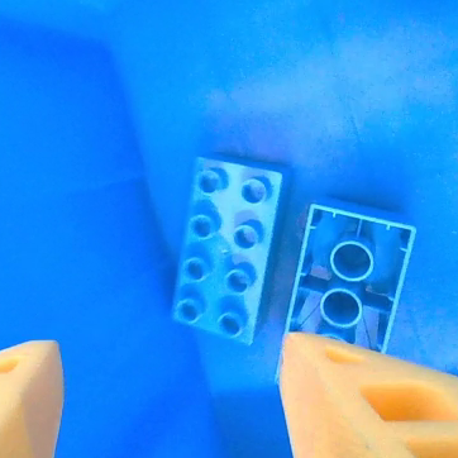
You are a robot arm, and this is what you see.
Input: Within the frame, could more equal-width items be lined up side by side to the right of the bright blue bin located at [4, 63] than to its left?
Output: Yes
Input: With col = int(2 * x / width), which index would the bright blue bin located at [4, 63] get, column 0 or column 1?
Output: Column 0
